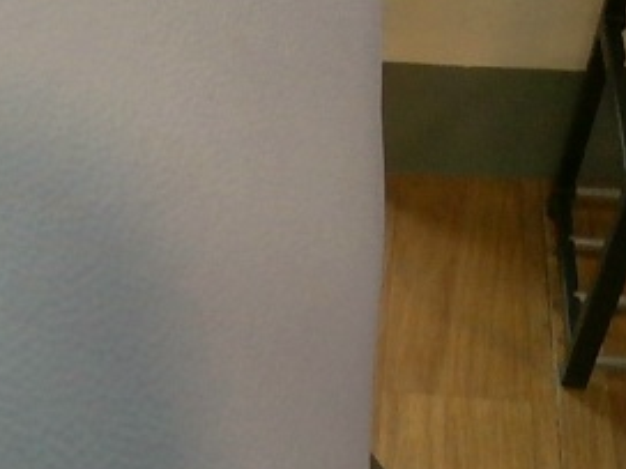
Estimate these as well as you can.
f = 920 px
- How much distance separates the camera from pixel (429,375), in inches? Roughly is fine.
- 25 in
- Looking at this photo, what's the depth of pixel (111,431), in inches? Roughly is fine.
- 2 in
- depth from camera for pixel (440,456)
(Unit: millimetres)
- 599 mm
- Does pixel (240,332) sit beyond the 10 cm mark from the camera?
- No
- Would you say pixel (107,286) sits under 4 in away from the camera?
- Yes
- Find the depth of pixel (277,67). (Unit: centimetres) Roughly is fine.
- 7 cm
